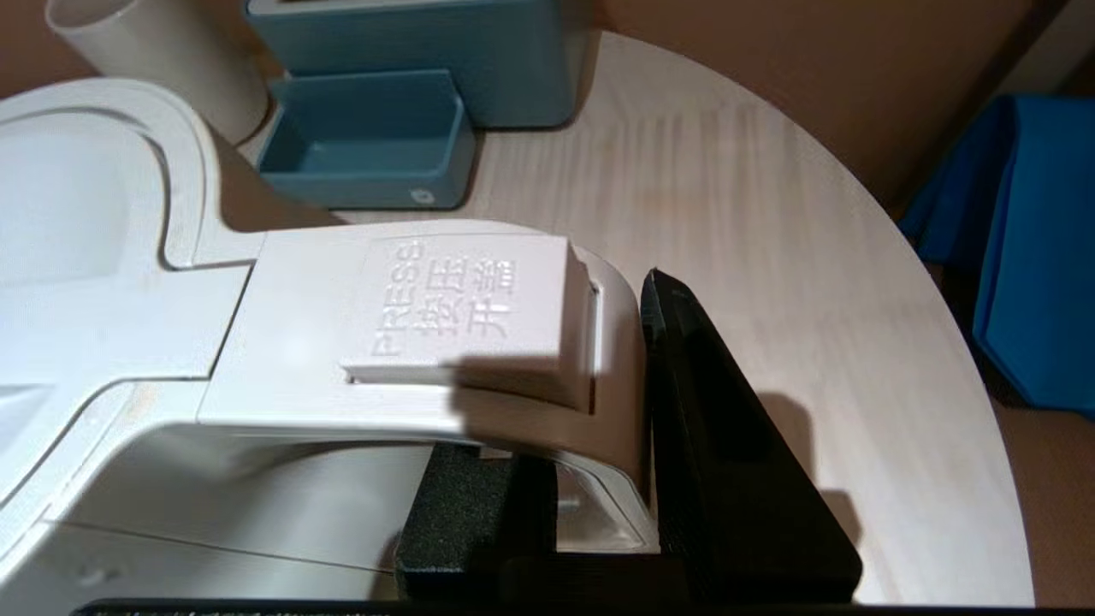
Q1. Determine the length of the blue box seen at x=370, y=146. Use m. Leave out the unit.
A1. 0.122

Q2. Tell me the distance from the viewpoint to the blue box seen at x=370, y=146. Use m. Leave out the unit.
A2. 0.340

Q3. What's the actual width across the blue box seen at x=370, y=146? Use m. Leave out the unit.
A3. 0.072

